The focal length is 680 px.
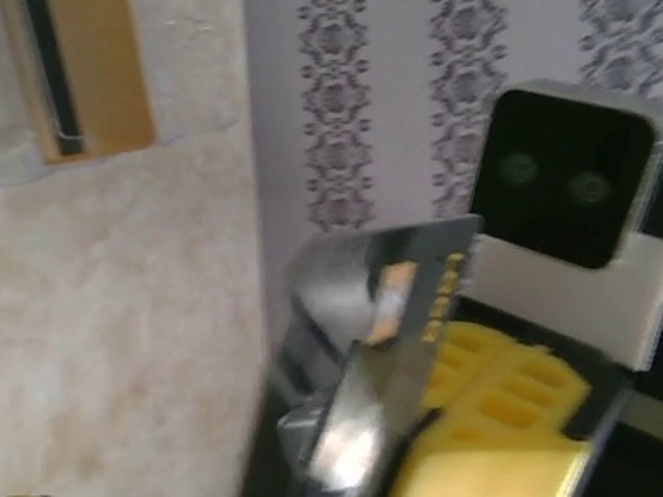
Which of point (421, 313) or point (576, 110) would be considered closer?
point (421, 313)

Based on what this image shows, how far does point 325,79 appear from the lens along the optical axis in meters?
0.716

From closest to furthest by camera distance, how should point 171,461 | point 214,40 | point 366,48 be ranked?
point 171,461
point 214,40
point 366,48

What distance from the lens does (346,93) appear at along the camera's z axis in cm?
71.5

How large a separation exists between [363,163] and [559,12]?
22.5 cm

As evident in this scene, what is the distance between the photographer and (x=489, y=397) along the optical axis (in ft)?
0.466

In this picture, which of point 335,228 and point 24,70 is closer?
point 24,70

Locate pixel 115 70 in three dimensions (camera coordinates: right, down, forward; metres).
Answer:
(-0.100, -0.082, 0.304)

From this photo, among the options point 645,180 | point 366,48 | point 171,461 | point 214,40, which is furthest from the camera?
point 366,48

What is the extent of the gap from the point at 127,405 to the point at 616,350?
1.093 ft

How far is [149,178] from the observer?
0.470 metres

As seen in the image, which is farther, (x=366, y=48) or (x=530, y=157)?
(x=366, y=48)

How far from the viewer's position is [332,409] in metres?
0.089

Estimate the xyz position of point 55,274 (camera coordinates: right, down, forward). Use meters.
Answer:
(-0.154, 0.014, 0.359)

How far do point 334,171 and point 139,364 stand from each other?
350mm

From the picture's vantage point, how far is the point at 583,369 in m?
0.162

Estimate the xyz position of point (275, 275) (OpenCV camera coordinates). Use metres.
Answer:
(-0.063, 0.031, 0.751)

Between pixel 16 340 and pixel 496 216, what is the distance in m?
0.250

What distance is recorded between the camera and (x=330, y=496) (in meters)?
0.098

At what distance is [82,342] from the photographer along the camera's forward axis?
0.384 meters

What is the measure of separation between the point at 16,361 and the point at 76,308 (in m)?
0.059

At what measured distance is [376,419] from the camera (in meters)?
0.103

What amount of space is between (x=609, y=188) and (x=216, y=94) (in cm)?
46.2
